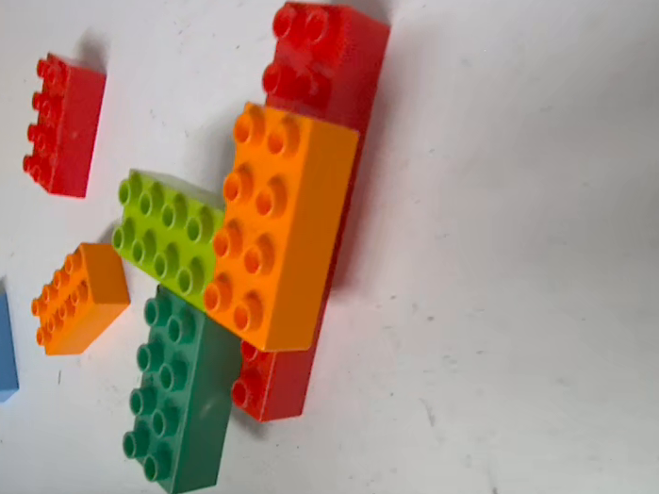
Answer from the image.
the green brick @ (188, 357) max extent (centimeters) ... 6.3
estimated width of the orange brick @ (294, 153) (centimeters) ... 3.5
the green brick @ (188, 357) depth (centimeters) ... 21.5
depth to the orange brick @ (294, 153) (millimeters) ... 176
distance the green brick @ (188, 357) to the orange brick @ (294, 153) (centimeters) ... 7.9
